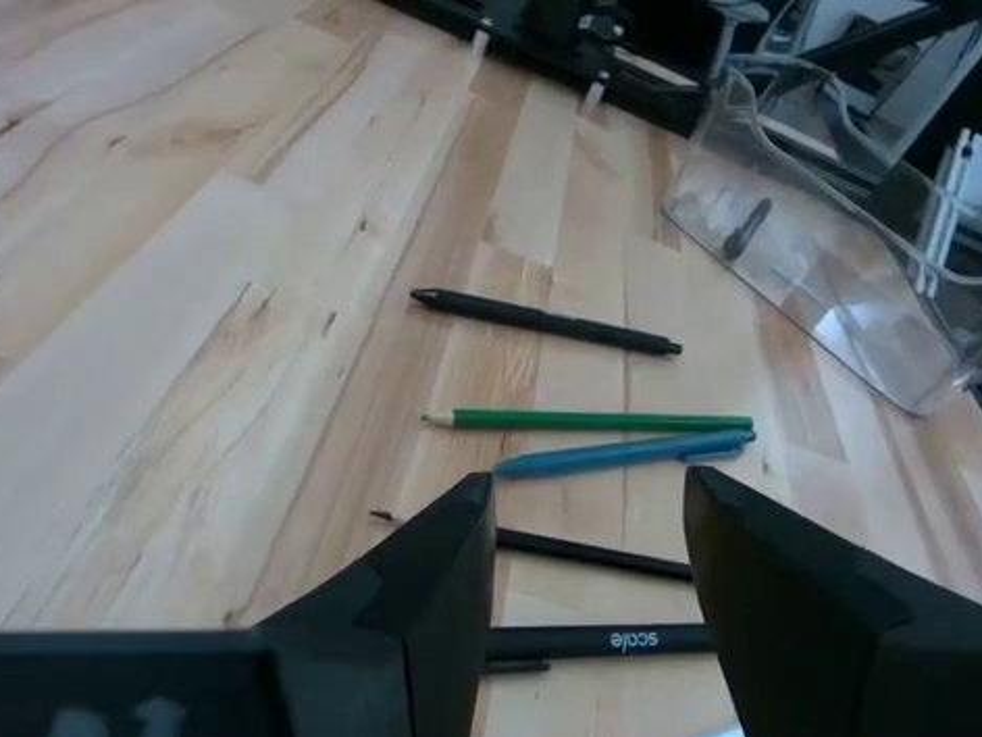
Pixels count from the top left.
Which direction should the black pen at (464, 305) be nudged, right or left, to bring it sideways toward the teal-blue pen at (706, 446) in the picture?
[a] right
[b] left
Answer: [a]
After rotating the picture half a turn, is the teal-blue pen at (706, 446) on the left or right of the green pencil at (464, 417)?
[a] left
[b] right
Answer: [a]
